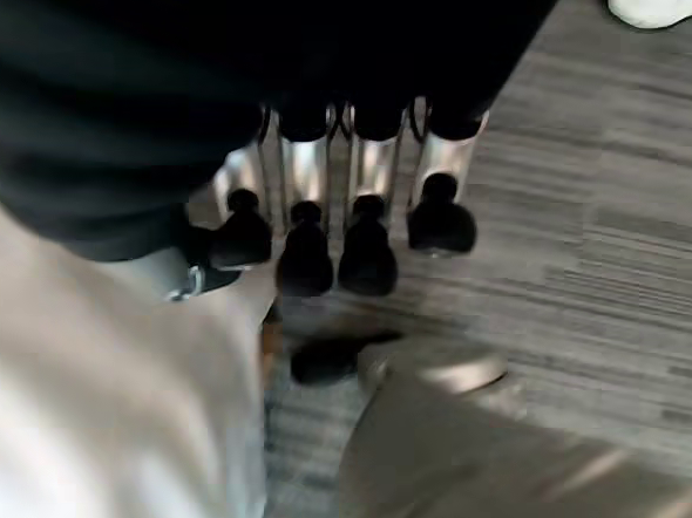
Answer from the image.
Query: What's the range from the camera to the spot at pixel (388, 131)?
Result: It's 12.2 cm away.
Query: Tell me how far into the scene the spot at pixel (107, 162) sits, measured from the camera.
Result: The depth is 6.0 cm.
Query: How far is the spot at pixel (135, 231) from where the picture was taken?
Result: 7.9 cm or so.
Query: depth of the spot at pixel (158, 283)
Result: Looks like 9.7 cm.
